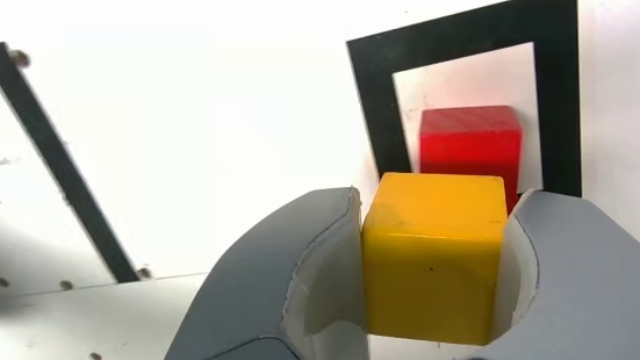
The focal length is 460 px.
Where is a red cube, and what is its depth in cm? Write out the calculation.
Pixel: (470, 148)
Edge pixels: (420, 149), (519, 159)
Size in pixels = √((519 − 420)² + (159 − 149)²) = 100 px
Actual size ≈ 3.9 cm
Depth = focal length × actual size ÷ size in pixels = 460 × 3.9 ÷ 100 = 17.9 cm
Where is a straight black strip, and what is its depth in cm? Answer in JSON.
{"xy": [58, 164], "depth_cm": 26.0}
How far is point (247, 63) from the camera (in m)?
0.216
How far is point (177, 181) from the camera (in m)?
0.254
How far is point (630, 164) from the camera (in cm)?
21.2
